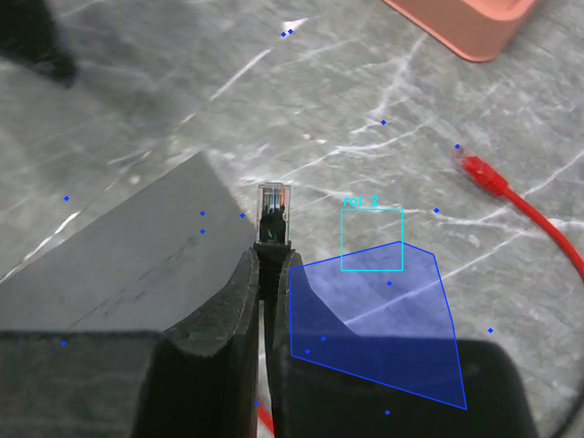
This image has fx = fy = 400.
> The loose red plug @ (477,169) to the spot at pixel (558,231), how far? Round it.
3 inches.
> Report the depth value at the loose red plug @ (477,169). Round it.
10 inches.
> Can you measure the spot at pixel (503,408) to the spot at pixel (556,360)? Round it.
11 inches.
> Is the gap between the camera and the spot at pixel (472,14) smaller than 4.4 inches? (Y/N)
N.
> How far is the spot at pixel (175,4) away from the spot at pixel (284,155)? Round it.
6 inches.
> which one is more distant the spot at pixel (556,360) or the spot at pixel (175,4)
The spot at pixel (175,4).
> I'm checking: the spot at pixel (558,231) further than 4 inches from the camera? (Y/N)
Y.
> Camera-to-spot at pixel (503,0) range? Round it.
11 inches.
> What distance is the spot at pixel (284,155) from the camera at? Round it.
11 inches.
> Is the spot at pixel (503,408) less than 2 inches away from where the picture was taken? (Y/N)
Y.
